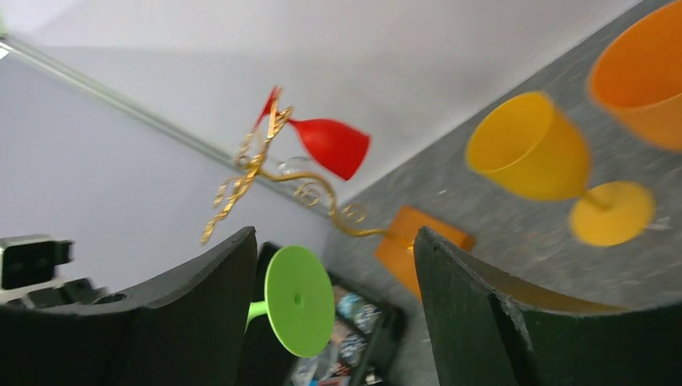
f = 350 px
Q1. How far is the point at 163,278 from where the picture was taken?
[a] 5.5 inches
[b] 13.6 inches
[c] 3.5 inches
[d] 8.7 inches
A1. [c] 3.5 inches

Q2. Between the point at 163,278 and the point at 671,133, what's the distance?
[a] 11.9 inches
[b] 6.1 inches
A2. [a] 11.9 inches

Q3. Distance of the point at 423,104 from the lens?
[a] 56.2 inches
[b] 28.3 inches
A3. [b] 28.3 inches

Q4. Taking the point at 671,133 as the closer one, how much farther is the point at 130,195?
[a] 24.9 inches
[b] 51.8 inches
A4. [a] 24.9 inches

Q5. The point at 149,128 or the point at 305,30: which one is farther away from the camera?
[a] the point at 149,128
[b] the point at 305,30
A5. [a] the point at 149,128

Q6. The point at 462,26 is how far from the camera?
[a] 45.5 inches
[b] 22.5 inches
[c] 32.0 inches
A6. [b] 22.5 inches

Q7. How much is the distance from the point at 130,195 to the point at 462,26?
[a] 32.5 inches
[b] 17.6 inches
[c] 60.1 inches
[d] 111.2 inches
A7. [a] 32.5 inches

